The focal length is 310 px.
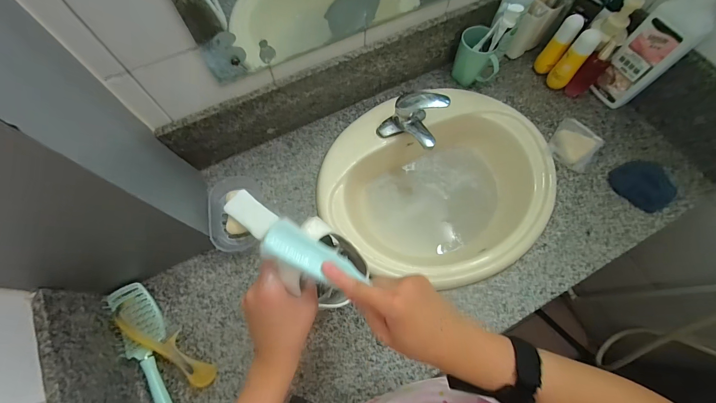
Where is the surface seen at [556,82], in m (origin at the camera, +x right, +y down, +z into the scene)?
(0.467, -0.280, 0.734)

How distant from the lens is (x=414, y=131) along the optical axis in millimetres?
671

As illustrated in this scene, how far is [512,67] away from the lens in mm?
788

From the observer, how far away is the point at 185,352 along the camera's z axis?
1.829ft

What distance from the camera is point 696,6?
21.15 inches

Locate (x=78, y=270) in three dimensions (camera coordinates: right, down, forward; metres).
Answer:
(-0.450, 0.110, 0.501)

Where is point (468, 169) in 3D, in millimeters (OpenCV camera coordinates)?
(274, -80, 769)

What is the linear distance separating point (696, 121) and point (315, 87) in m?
0.788

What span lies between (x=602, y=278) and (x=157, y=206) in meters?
1.357

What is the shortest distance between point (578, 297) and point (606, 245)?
734mm

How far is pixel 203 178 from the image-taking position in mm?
675

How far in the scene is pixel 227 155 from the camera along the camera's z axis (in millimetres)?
696

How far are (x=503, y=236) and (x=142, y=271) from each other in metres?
0.715

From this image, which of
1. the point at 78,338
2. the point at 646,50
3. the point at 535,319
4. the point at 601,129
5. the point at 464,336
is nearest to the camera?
the point at 464,336

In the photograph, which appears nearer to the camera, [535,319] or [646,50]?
[646,50]

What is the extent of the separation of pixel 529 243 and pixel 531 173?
0.161m

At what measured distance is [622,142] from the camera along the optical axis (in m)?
0.700

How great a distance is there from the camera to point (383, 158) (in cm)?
73.3

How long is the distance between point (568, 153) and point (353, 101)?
19.53 inches

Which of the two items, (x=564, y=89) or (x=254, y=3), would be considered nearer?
(x=564, y=89)

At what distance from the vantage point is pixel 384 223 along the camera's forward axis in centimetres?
76.2

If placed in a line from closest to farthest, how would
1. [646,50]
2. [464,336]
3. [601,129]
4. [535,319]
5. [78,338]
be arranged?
[464,336] < [78,338] < [646,50] < [601,129] < [535,319]

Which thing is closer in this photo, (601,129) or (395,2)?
(601,129)
